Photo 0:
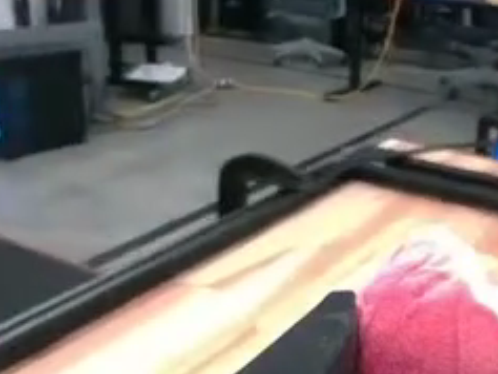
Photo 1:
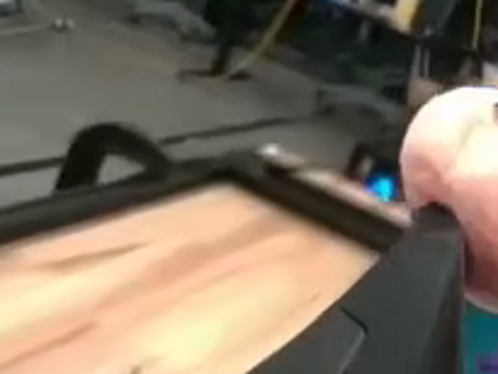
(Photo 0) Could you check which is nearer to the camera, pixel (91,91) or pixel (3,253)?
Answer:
pixel (3,253)
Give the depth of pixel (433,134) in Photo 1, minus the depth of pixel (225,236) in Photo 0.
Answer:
-0.51 meters
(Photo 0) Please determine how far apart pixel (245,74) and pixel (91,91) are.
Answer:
1.58 meters
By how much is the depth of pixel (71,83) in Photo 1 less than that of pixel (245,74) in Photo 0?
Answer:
1.18 meters
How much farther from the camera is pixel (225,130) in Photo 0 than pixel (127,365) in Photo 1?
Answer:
3.38 meters
